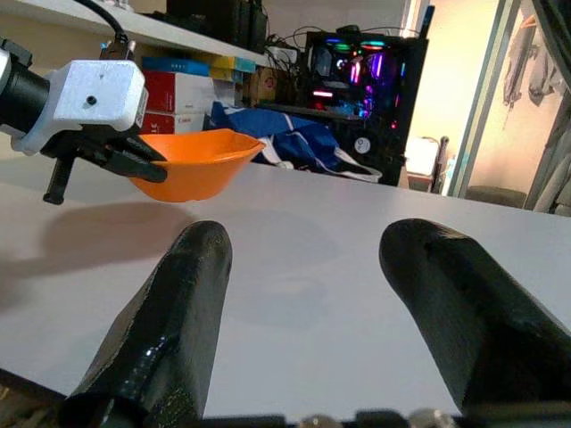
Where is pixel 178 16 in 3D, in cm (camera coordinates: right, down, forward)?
(-36.2, -65.0, 119.3)

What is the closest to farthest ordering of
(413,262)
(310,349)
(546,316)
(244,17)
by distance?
(546,316)
(413,262)
(310,349)
(244,17)

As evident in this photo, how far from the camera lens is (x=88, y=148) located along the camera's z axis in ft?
0.896

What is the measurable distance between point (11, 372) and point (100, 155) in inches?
6.18

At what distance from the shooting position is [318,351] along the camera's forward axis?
273 millimetres

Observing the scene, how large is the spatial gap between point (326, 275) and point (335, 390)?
0.512 feet

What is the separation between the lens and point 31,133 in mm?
246

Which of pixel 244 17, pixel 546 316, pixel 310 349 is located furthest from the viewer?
pixel 244 17

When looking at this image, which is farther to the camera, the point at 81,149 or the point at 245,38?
the point at 245,38

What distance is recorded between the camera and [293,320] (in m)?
0.308

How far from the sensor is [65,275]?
33.7cm

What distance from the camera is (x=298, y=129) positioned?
96.5 cm

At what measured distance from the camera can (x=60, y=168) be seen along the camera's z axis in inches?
11.11

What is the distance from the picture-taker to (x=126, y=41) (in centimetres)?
28.9

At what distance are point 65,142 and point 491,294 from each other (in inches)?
11.41

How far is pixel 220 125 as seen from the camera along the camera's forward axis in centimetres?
100.2

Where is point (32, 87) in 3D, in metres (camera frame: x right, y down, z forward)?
(-0.170, -0.083, 0.239)

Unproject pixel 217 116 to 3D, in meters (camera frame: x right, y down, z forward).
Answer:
(-0.197, -0.267, 1.010)

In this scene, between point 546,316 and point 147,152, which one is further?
point 147,152

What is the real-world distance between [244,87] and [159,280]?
50.52 inches

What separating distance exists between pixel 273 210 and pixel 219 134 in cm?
14.7

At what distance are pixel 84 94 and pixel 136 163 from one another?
80mm
